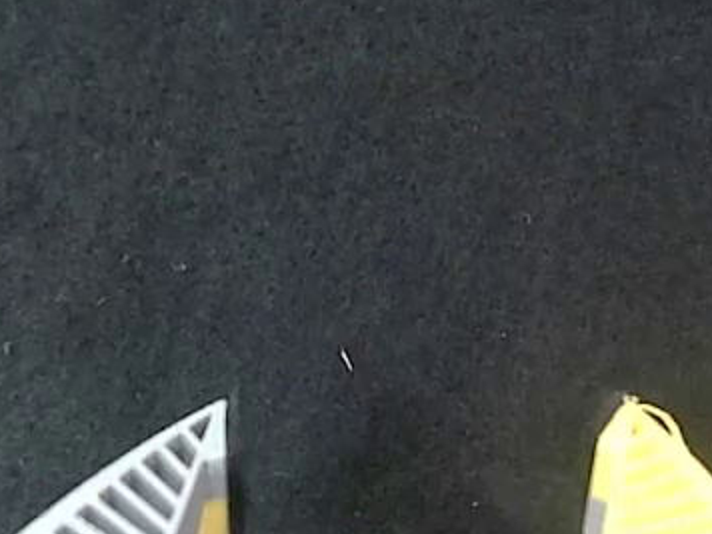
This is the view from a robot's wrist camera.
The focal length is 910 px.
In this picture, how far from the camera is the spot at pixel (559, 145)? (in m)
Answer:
0.185 meters
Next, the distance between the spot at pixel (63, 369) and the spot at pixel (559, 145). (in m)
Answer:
0.105 meters
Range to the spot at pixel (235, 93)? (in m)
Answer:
0.181 meters
